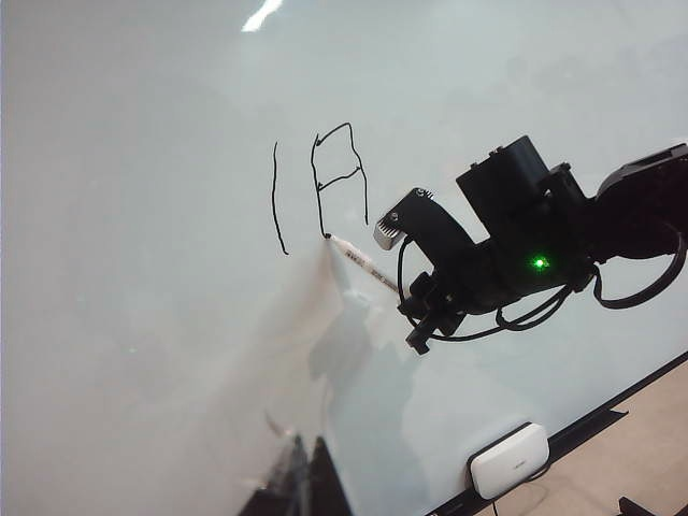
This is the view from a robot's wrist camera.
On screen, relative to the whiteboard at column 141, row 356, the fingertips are lower.
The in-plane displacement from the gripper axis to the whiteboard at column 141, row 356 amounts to 20.4 cm left and 24.1 cm down.
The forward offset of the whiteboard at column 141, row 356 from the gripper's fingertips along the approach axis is 31.3 cm.
